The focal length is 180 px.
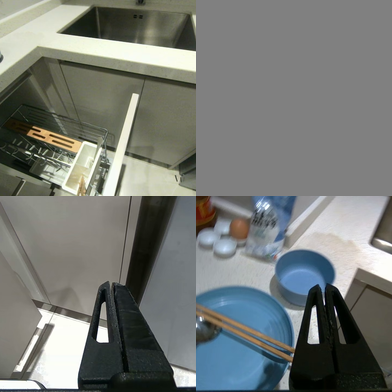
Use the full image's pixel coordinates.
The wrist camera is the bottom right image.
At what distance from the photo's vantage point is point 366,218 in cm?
56.6

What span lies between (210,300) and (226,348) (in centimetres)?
9.6

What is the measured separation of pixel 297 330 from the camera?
1.055 ft

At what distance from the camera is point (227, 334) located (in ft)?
1.007

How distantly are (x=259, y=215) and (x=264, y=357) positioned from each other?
0.287 meters

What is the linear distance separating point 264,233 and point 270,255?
47 mm

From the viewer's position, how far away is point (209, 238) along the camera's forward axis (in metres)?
0.430

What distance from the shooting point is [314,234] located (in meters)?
0.491

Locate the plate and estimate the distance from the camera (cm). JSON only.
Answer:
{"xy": [219, 362], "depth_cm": 28.2}

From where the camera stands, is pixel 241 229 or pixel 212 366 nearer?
pixel 212 366

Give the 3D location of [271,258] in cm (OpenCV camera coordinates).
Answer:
(-5.1, -8.2, 40.5)

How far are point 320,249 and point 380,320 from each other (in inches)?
12.11

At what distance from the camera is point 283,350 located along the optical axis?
0.278m

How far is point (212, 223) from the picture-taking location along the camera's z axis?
461mm

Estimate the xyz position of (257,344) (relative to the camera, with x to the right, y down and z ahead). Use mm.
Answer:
(-55, 76, 270)

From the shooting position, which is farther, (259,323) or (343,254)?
(343,254)

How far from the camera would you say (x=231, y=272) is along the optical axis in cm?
39.7
